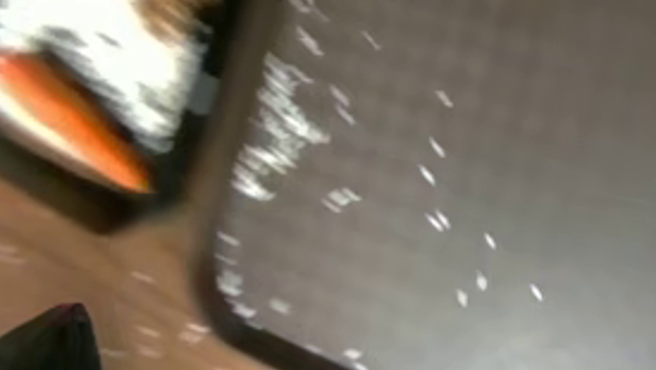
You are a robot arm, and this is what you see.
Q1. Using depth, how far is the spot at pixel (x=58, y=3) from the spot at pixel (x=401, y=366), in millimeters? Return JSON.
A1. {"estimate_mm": 319}

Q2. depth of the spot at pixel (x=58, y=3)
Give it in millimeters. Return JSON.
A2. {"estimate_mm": 528}

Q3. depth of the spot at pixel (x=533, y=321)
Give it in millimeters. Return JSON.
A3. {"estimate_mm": 374}

